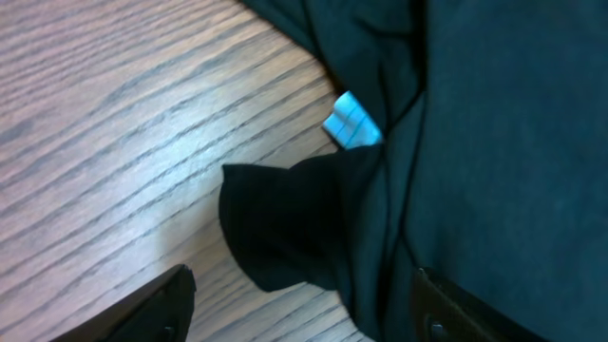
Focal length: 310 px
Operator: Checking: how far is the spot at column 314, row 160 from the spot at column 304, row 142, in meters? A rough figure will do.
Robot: 0.01 meters.
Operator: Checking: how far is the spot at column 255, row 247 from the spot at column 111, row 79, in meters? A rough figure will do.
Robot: 0.10 meters.
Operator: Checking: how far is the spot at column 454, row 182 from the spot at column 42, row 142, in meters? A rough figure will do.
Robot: 0.18 meters.
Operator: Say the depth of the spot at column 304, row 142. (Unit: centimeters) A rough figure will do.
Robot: 15 centimeters.
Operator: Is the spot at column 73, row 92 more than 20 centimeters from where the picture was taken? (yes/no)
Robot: No.
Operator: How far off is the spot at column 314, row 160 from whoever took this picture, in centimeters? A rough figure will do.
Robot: 15 centimeters.
